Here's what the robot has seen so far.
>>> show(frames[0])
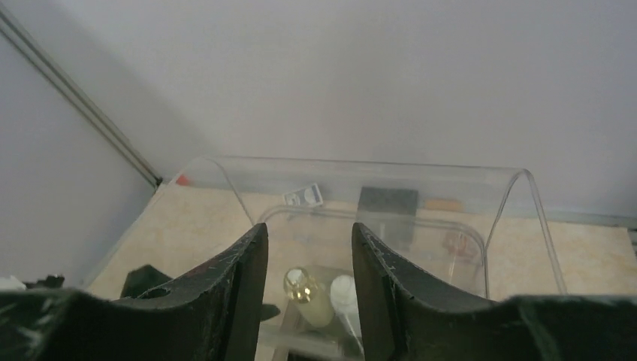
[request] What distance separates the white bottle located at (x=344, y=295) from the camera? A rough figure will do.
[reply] Roughly 373 mm.
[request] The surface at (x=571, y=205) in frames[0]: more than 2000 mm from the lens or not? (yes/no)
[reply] No
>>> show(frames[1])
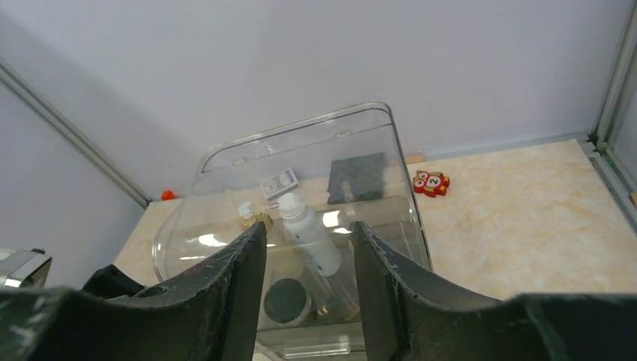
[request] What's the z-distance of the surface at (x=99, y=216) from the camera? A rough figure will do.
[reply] It's 903 mm away.
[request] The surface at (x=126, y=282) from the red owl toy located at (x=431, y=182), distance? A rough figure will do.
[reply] Estimated: 547 mm.
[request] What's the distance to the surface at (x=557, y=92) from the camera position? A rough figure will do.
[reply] It's about 609 mm away.
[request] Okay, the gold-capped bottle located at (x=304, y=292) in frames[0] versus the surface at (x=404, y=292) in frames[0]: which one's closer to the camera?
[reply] Looks like the surface at (x=404, y=292) in frames[0].
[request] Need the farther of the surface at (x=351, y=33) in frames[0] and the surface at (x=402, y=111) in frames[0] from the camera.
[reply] The more distant is the surface at (x=402, y=111) in frames[0].
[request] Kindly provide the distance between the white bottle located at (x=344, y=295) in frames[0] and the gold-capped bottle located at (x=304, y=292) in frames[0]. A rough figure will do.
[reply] Straight line: 53 mm.
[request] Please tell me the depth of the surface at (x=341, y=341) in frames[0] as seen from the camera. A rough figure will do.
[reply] Somewhere near 466 mm.
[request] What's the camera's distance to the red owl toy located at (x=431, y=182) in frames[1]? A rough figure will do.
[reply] The red owl toy located at (x=431, y=182) in frames[1] sits about 660 mm away.
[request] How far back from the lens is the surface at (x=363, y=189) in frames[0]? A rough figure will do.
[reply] Close to 775 mm.
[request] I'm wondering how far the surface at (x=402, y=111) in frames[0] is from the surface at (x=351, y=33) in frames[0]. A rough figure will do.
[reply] About 166 mm apart.
